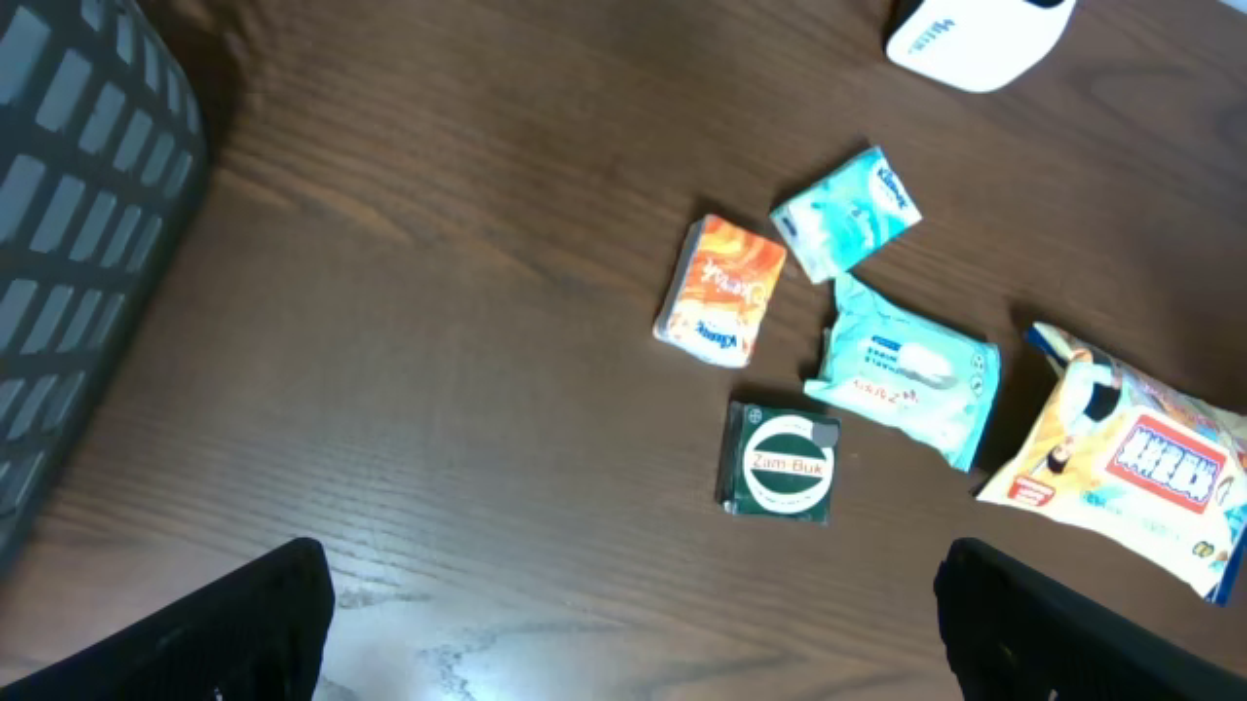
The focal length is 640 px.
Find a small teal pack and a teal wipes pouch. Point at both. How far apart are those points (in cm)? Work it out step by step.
Small teal pack: at (838, 222), depth ≈ 36.7 cm
Teal wipes pouch: at (910, 376), depth ≈ 37.0 cm
Offset across the image ≈ 10.0 cm
Depth offset = 37.0 - 36.7 = 0.3 cm
Distance = sqrt(offset across the image^2 + depth offset^2) = sqrt(10.0^2 + 0.3^2) = 10.0 cm
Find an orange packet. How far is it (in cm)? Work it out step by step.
Pixel: (729, 265)
Edge pixels: (697, 354), (743, 230)
Size in pixels = sqrt((743 - 697)^2 + (354 - 230)^2) = 132 px
Real size ≈ 7.4 cm
Depth = focal length * real size / size in pixels = 640 * 7.4 / 132 = 35.9 cm
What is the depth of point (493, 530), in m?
0.348
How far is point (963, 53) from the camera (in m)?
0.388
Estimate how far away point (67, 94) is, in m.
0.191
